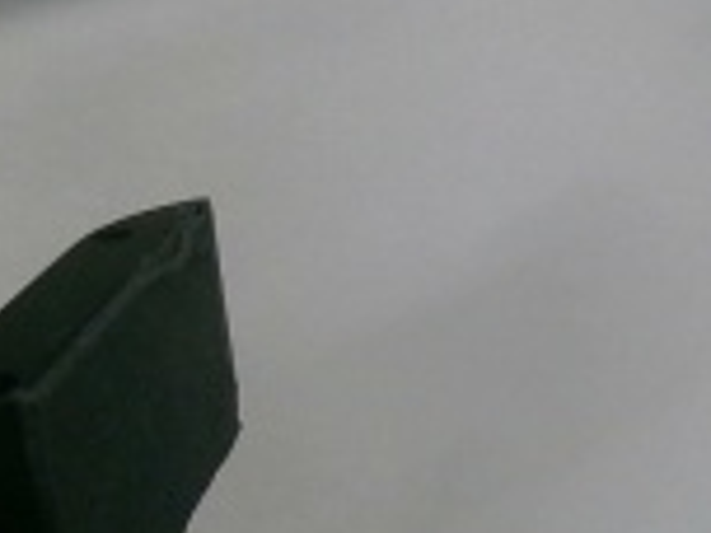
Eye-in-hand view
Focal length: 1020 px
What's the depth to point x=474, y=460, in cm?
Point x=474, y=460 sits about 16.5 centimetres away.

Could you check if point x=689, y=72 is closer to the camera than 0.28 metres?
yep

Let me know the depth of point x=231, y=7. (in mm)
Roughly 203 millimetres from the viewpoint.

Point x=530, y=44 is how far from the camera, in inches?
That's 8.2 inches.

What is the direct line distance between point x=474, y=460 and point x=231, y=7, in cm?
~10.0 centimetres

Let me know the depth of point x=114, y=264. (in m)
0.094 metres from the camera.

